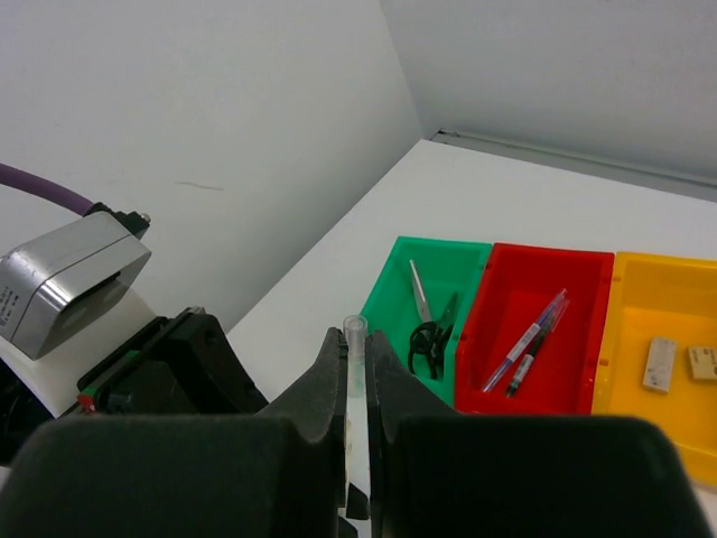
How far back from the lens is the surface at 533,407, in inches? 15.3 in
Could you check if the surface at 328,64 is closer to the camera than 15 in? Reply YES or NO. NO
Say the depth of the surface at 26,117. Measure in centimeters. 48.3 cm
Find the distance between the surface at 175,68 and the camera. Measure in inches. 22.1 in
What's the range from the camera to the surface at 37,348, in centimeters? 13.1 cm
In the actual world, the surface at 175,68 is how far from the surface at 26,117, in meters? 0.177 m
